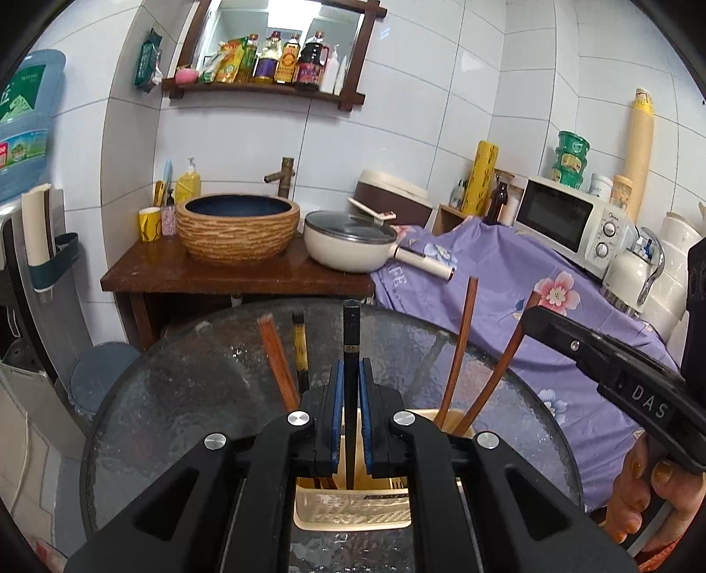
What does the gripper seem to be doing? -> Handling a chopstick at a utensil basket
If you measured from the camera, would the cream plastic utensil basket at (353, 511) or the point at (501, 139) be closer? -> cream plastic utensil basket at (353, 511)
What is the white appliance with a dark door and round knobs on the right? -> A microwave oven
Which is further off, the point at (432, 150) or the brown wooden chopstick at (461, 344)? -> point at (432, 150)
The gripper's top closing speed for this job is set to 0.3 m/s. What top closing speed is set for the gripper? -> The gripper's top closing speed is set to 0.3 m/s.
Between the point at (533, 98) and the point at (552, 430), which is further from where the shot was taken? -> point at (533, 98)
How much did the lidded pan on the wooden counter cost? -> Can't tell from the photo
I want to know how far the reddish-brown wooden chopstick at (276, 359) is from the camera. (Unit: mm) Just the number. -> 152
